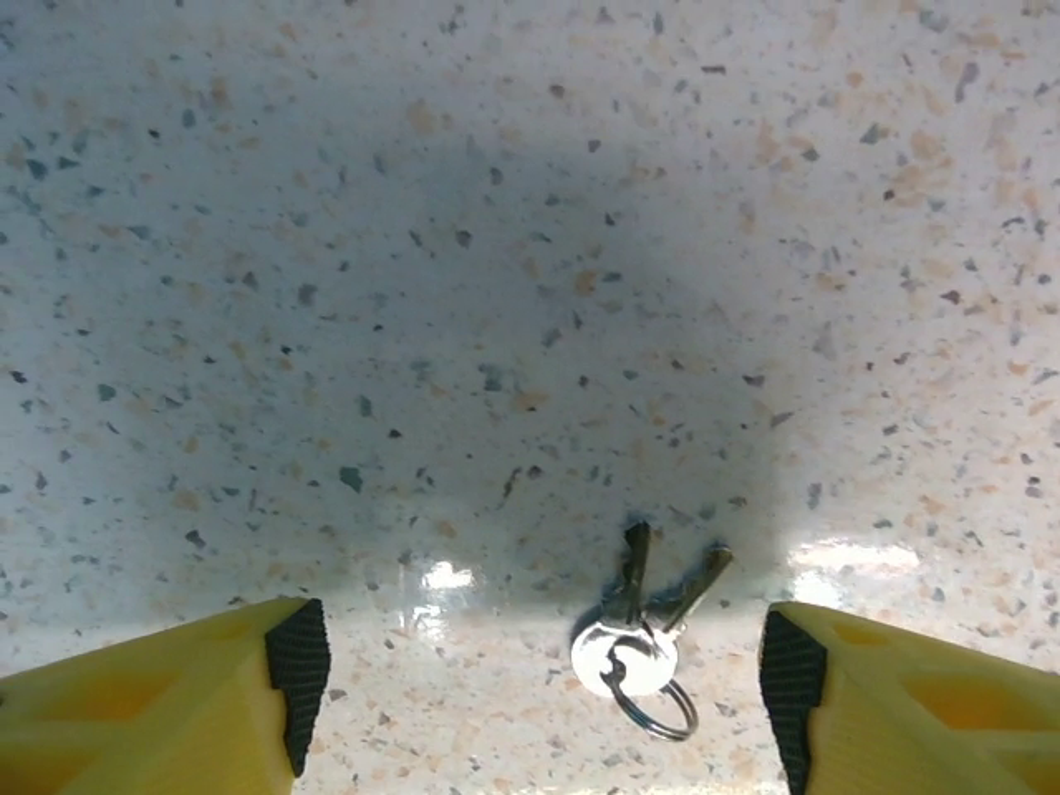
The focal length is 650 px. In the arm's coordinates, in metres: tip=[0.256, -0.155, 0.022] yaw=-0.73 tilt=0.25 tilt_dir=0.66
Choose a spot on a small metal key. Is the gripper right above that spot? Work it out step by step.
Small metal key: pixel (638, 616)
Going straight down, the gripper lands at: (535, 588)
Gap right in the picture ≈ 0.017 m
Gap up in the picture ≈ -0.005 m
Picture right, in the arm's axes = (cos(yaw), sin(yaw)) = (cos(-0.73), sin(-0.73)) = (0.745, -0.667)
Picture up, in the arm's axes = (-sin(yaw), cos(yaw)) = (0.667, 0.745)
Move = gap right × picture right + gap up × picture up = 0.017 × (0.745, -0.667) + (-0.005) × (0.667, 0.745) = (0.009, -0.015) m
Target = tip + move = (0.256, -0.155) + (0.009, -0.015) = (0.265, -0.170) m
Length of the move = √(0.009² + (-0.015)²) = 0.017 m
Lined up (within 0.02 m)? 0.017 < 0.02, so yes
